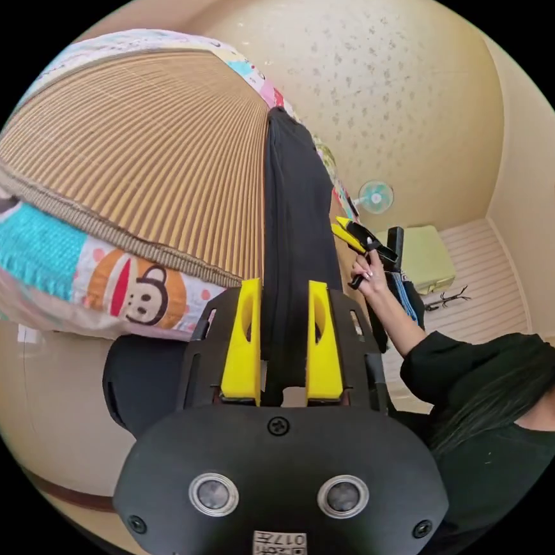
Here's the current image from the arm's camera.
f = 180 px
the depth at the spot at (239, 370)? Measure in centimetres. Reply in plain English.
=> The depth of the spot at (239, 370) is 6.7 cm.
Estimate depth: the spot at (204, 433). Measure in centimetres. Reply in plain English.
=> From the viewpoint of this photo, the spot at (204, 433) is 4.0 cm away.
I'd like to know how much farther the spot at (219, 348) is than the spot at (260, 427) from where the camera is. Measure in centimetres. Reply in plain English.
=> The difference in camera distance, the spot at (219, 348) minus the spot at (260, 427), is 3.3 cm.
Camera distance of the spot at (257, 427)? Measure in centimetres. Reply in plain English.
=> The camera's distance to the spot at (257, 427) comes out to 4.3 cm.
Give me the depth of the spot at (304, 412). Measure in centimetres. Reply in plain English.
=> Along the camera's viewing axis, the spot at (304, 412) is 4.6 cm out.
